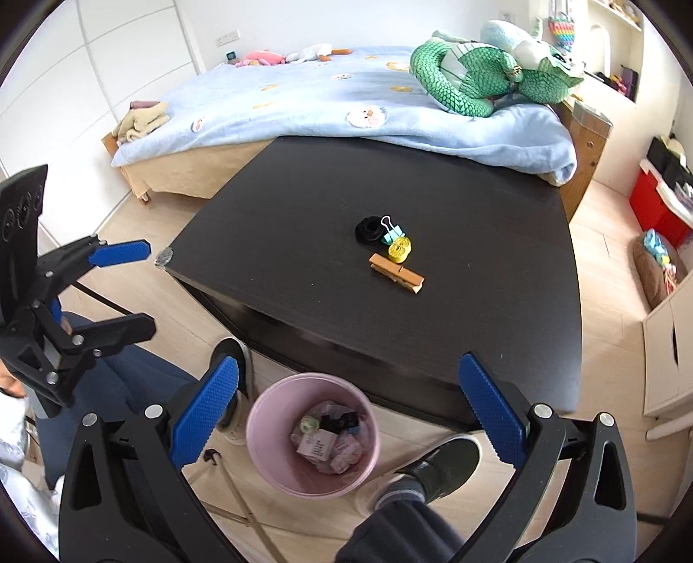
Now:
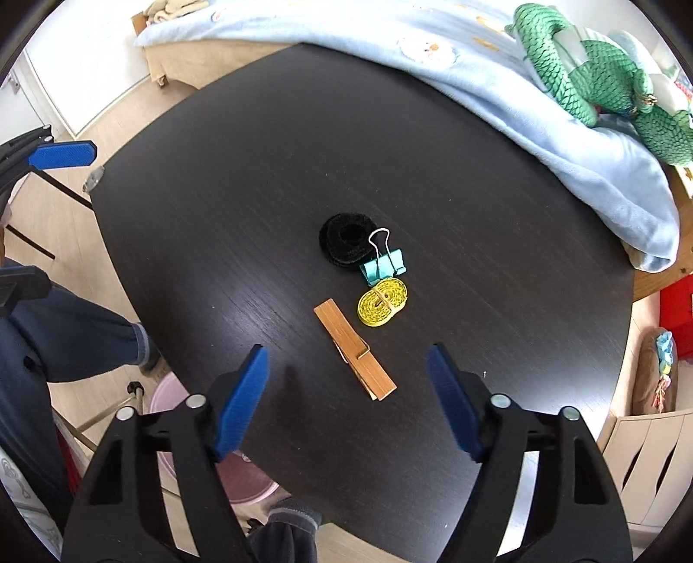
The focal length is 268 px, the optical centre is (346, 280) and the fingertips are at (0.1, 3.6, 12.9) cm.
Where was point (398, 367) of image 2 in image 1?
[421, 271]
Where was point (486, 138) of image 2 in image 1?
[422, 159]
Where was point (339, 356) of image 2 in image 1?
[388, 279]
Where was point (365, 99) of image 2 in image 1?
[343, 163]
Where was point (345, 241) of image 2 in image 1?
[370, 230]
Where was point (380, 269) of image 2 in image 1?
[391, 237]
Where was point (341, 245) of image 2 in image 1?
[369, 232]
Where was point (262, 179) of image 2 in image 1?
[307, 220]
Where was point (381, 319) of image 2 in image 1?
[402, 253]
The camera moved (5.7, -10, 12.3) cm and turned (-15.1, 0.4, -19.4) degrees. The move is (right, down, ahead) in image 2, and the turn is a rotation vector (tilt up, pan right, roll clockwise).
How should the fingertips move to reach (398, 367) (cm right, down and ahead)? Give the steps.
Match in image 1: (421, 271)
Lens distortion: small
With the camera's turn undone = (421, 271) rotated by (15.1, -0.4, 19.4) degrees = (432, 226)
Parallax in y = 226 - 367 = -141 px
Pixels from centre = 226 - 280 = -54 px
Depth = (focal length × move down - pixels from centre × move ahead) / parallax = (268 × (-10) - (-54) × 12.3) / (-141) = (-2680 - (-664.2)) / (-141) = -2015.8 / (-141) = 14.3 cm
Right of the camera ≈ 3.0 cm
Down from the camera ≈ 4.9 cm
Offset = (right, down, depth) - fingertips = (3.0, 4.9, 14.3) - (0.1, 3.6, 12.9) = (2.9, 1.3, 1.4) cm
Is that point where the fingertips would close? maybe
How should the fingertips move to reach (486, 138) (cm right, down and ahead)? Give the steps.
Match in image 1: (422, 159)
Lens distortion: too large to triangulate
Depth by eye ≈ 22.5 cm
Right of the camera ≈ 14.9 cm
Down from the camera ≈ -15.1 cm
Offset = (right, down, depth) - fingertips = (14.9, -15.1, 22.5) - (0.1, 3.6, 12.9) = (14.8, -18.7, 9.6) cm
Is that point where the fingertips would close? no
